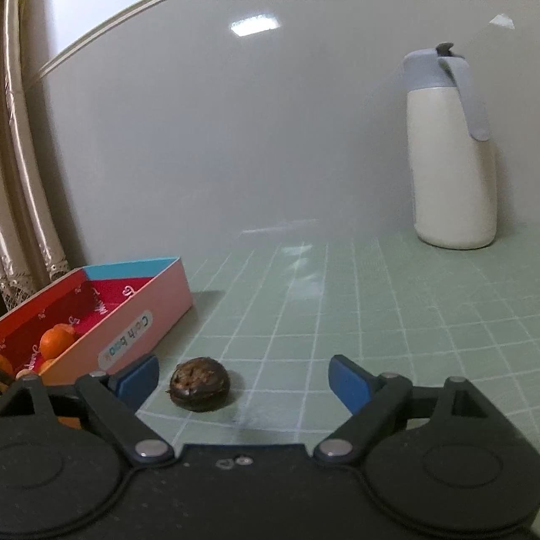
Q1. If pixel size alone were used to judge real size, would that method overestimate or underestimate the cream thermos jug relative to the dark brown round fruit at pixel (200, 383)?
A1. underestimate

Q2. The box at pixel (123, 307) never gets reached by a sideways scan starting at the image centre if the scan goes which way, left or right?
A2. right

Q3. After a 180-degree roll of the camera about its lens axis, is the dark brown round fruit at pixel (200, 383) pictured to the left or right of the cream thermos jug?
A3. right

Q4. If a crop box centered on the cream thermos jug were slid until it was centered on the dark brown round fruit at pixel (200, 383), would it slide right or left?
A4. left

